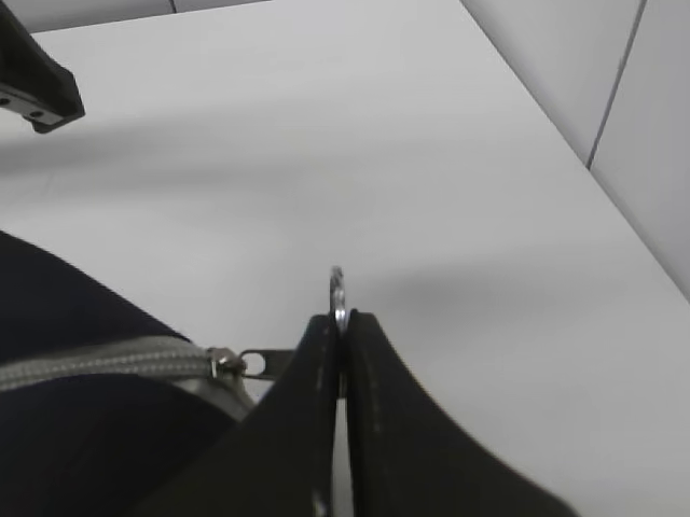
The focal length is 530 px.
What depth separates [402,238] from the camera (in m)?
0.382

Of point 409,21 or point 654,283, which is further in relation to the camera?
point 409,21

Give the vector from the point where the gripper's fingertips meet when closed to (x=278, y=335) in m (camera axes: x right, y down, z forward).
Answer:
(-0.042, 0.035, 0.209)

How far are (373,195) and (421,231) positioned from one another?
5.4cm

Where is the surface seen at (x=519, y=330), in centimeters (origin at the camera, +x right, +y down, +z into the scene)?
(10.4, 5.5, 32.0)

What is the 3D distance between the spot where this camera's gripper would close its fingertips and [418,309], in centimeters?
22.1

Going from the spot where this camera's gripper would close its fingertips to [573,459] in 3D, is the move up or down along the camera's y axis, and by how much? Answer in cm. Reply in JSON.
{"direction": "down", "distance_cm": 8.4}

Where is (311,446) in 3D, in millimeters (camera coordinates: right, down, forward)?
(-5, 27, 70)

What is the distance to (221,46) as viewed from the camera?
0.628 m

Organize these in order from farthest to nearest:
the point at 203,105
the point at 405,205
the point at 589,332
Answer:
1. the point at 203,105
2. the point at 405,205
3. the point at 589,332

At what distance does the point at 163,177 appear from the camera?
456 millimetres

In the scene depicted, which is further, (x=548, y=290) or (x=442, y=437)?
(x=548, y=290)

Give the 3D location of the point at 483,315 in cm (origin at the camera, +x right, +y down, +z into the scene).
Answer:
(8.5, 4.8, 33.0)

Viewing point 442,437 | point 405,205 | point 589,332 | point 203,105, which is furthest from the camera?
point 203,105

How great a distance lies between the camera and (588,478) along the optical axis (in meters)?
0.258

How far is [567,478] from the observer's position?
0.848 ft

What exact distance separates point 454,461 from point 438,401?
0.236 m

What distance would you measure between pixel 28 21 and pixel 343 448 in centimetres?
80.5

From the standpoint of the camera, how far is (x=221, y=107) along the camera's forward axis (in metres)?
0.531

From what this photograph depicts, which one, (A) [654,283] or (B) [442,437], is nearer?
(B) [442,437]

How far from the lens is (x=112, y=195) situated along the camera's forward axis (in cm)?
44.3

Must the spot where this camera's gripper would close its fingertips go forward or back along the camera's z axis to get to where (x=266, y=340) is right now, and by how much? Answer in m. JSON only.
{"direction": "forward", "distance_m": 0.207}

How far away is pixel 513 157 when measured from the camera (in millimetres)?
441

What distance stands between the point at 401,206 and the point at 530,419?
0.601ft

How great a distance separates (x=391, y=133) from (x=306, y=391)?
415mm

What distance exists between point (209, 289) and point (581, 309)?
0.791 feet

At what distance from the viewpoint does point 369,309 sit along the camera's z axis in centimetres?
33.9
